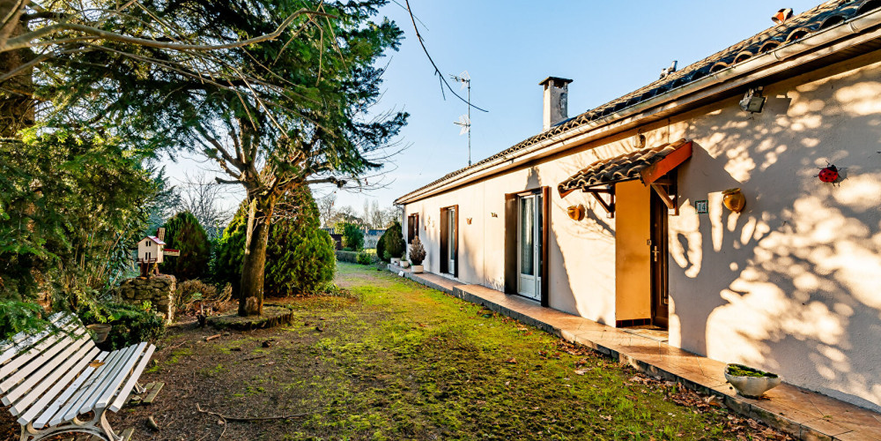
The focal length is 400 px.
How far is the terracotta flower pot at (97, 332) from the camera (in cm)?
476.6
